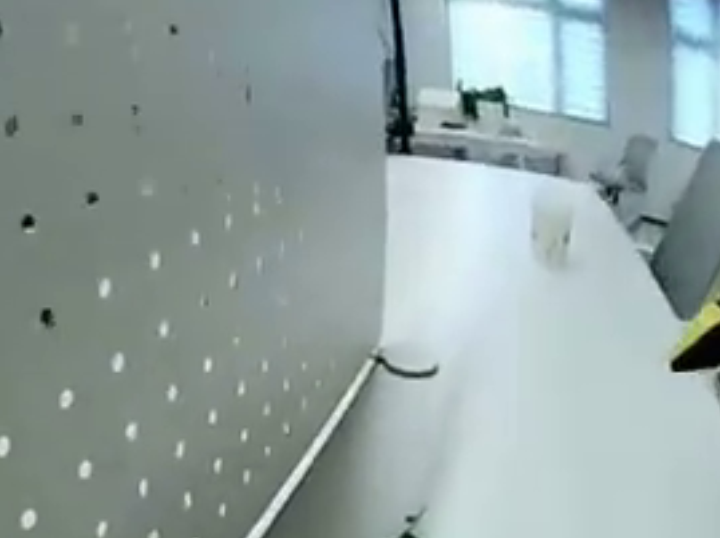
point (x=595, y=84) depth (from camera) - 5.259m
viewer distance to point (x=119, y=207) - 0.158m
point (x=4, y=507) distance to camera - 0.116m
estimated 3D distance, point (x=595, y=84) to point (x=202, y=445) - 6.009m
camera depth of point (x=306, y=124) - 0.298m
